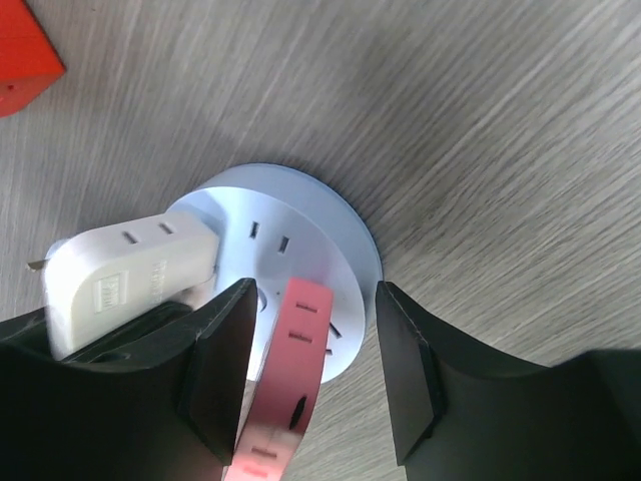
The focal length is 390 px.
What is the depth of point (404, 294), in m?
0.122
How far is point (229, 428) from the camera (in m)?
0.107
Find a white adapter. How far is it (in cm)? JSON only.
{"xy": [114, 271], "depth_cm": 11.7}
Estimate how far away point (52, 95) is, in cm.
19.9
